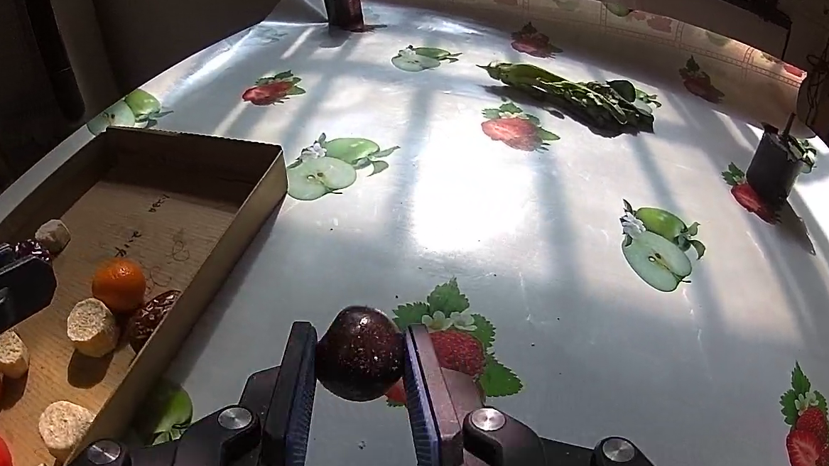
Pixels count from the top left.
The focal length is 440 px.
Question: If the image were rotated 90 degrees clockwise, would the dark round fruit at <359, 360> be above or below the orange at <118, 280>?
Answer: Below.

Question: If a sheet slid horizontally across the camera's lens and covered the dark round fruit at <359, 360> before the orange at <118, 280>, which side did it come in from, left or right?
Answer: Right.

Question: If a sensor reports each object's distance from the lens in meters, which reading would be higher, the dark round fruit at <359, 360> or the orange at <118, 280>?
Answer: The orange.

